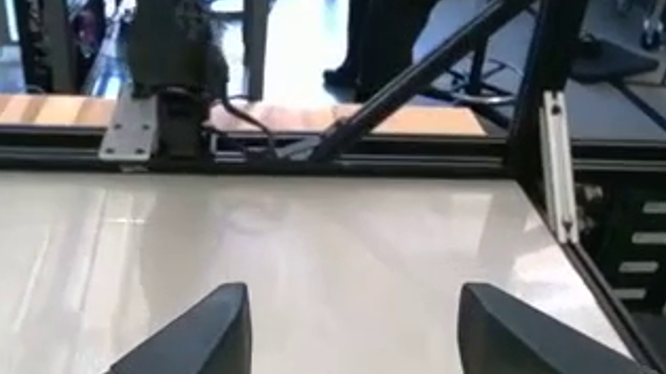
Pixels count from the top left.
quick q: the spot at (510, 286) under 1 m from the cam?

yes

quick q: the spot at (396, 212) under 1 m from the cam?

yes

quick q: the spot at (358, 231) under 1 m from the cam?

yes

quick q: the spot at (461, 263) under 0.3 m from the cam?

no

quick q: the spot at (612, 180) under 1.9 m from the cam?

yes

quick q: the spot at (187, 187) under 1 m from the cam?

yes

At what distance from the camera does the spot at (178, 34) appear? (Unit: meters) Just the number.

0.620

What is the direct line distance between the spot at (358, 231) and the spot at (510, 286)? (Unit: meters) Just the number.

0.148

